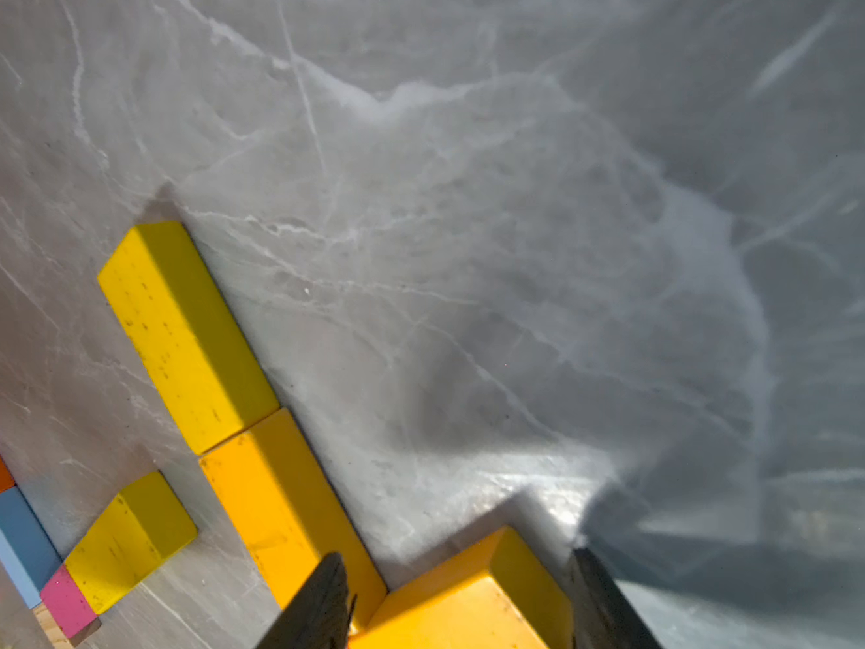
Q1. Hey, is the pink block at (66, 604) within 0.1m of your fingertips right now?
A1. Nope.

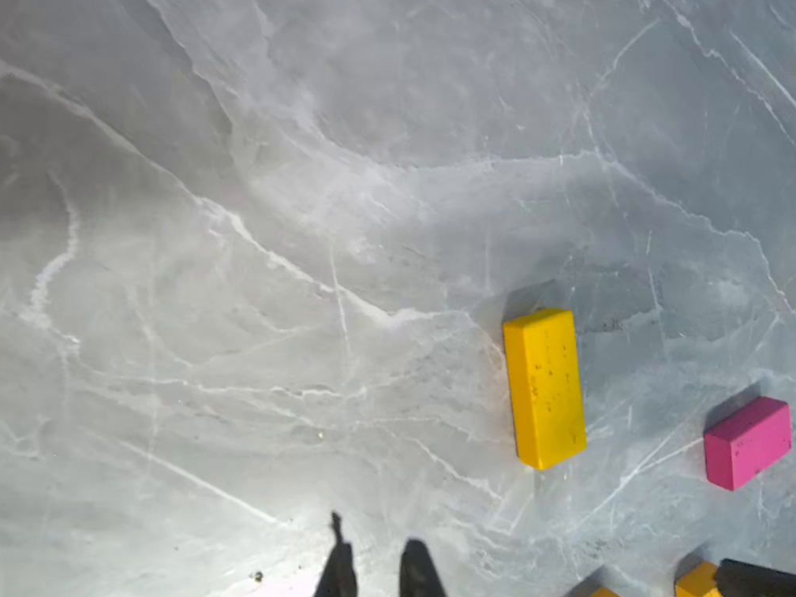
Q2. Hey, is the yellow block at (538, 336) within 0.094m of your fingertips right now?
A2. Nope.

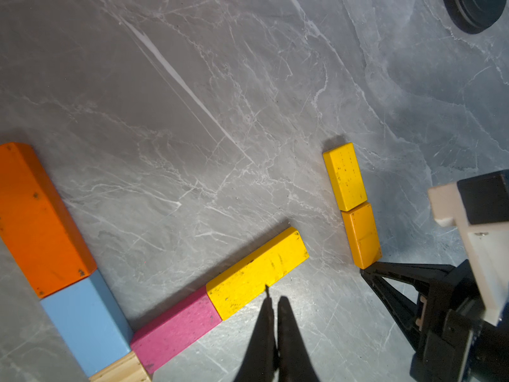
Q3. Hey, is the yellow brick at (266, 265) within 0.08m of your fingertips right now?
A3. Nope.

